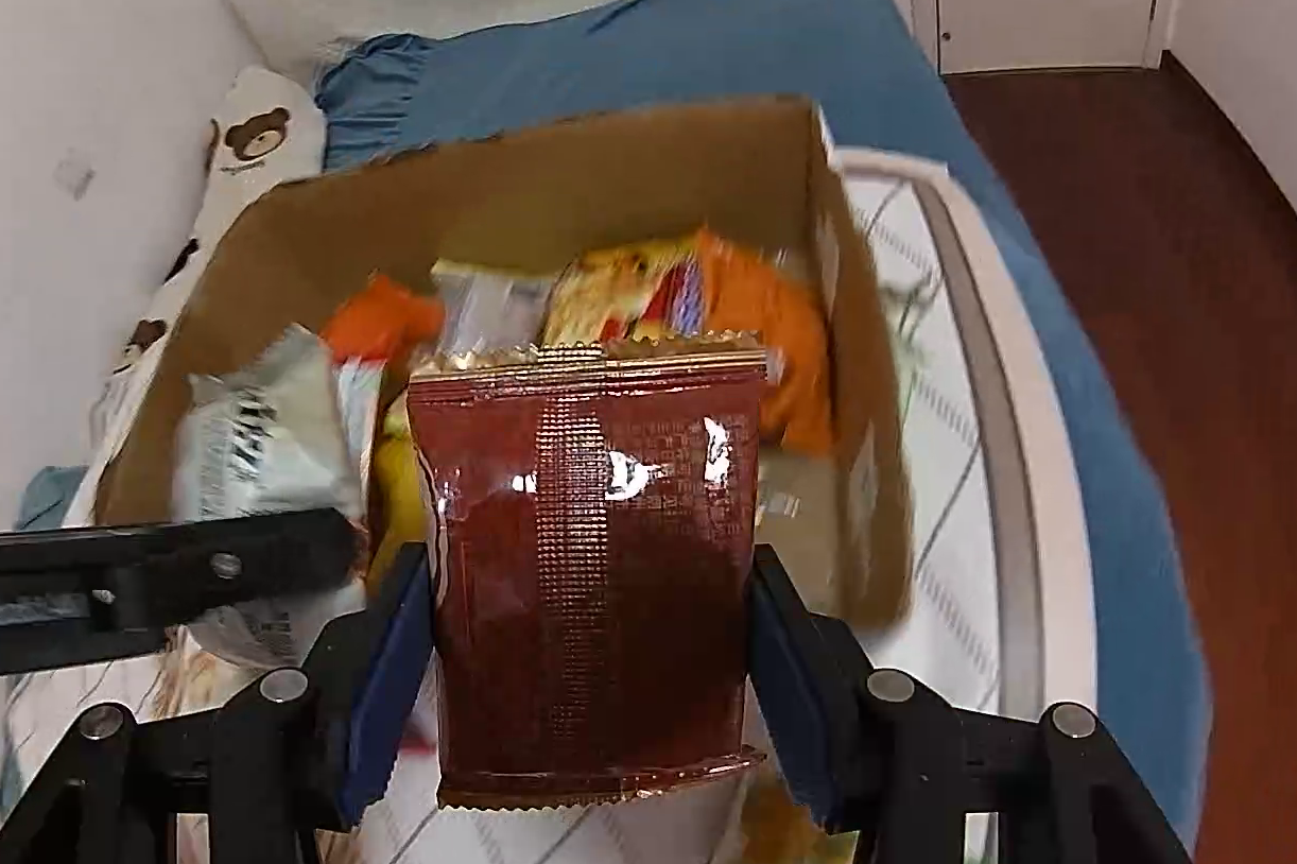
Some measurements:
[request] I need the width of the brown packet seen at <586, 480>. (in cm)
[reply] Approximately 5.3 centimetres.
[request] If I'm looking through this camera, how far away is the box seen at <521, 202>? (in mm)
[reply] Approximately 345 millimetres.
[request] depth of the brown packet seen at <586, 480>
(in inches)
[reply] Approximately 4.2 inches.
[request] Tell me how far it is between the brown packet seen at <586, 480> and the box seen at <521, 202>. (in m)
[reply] Approximately 0.266 metres.
